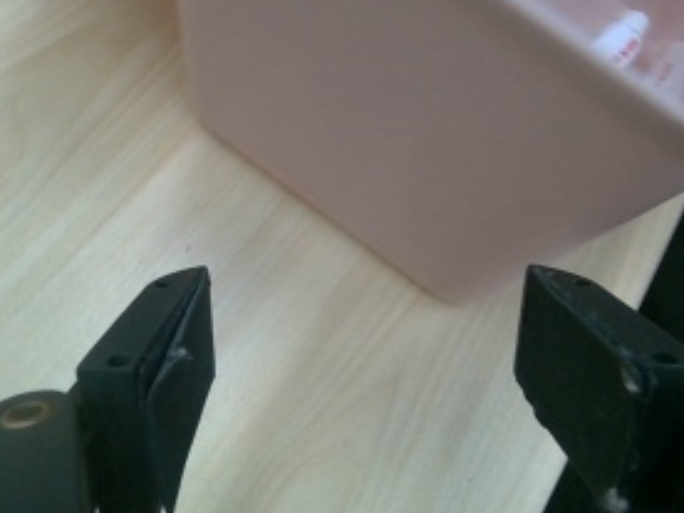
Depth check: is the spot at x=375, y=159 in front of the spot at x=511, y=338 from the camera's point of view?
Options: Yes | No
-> Yes
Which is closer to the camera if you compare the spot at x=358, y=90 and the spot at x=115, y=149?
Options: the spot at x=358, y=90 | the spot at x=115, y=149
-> the spot at x=358, y=90
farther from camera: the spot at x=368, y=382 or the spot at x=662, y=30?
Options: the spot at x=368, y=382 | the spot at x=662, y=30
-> the spot at x=662, y=30
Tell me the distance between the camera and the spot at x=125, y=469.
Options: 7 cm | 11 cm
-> 7 cm
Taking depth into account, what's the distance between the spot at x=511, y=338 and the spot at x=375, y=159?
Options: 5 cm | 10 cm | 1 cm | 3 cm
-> 10 cm
